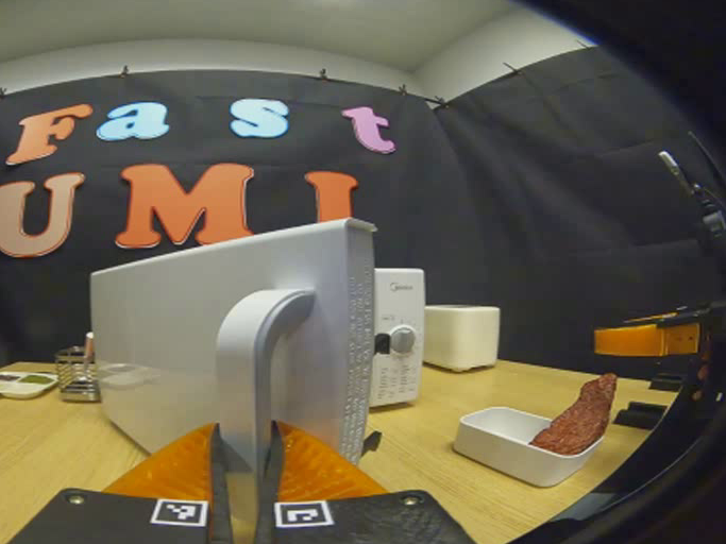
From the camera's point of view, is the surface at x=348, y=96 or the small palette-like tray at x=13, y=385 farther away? The surface at x=348, y=96.
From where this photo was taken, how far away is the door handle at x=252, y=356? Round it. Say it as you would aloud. Four inches.
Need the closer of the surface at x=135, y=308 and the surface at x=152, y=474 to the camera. The surface at x=152, y=474.
